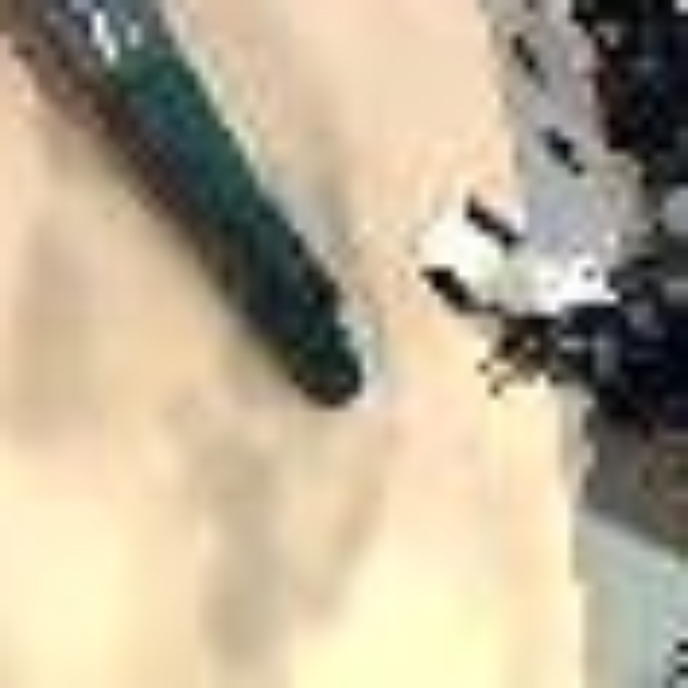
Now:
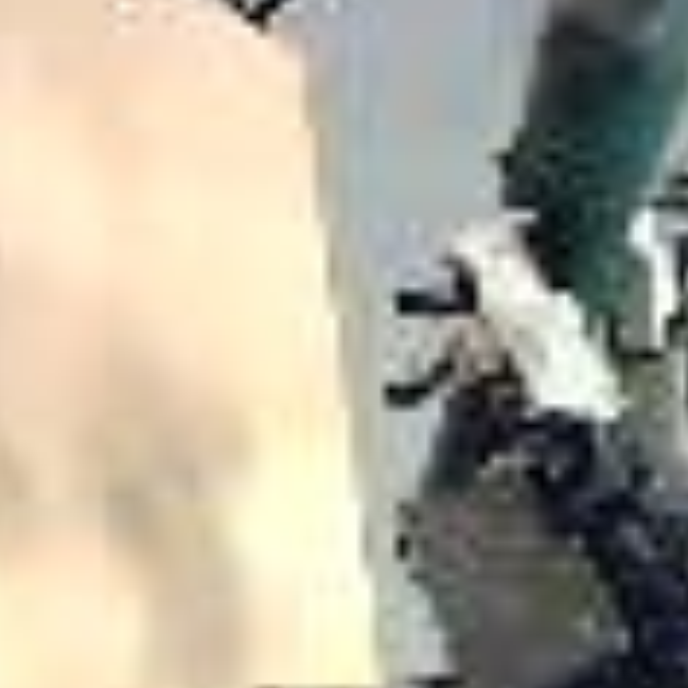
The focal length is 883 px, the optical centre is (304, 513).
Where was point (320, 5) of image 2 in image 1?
out of view
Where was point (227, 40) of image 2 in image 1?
out of view
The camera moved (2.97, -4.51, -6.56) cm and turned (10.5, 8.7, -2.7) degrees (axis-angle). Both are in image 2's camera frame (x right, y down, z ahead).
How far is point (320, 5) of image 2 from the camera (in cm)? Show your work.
In image 1: out of view, so can't triangulate
Depth by eye: about 124.5 cm
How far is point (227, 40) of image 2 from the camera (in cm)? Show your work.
In image 1: out of view, so can't triangulate
Depth by eye: about 66.1 cm
